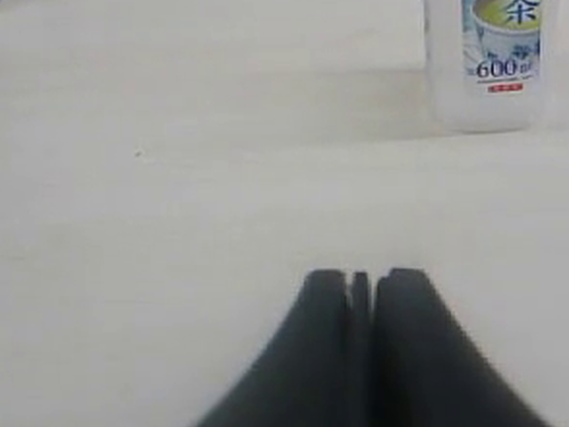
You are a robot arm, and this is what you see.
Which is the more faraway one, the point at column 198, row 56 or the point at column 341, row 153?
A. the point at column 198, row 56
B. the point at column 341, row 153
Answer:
A. the point at column 198, row 56
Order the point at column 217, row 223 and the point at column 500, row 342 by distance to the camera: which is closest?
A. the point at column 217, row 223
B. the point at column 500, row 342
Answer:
B. the point at column 500, row 342
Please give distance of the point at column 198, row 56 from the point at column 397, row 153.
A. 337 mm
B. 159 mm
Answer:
B. 159 mm
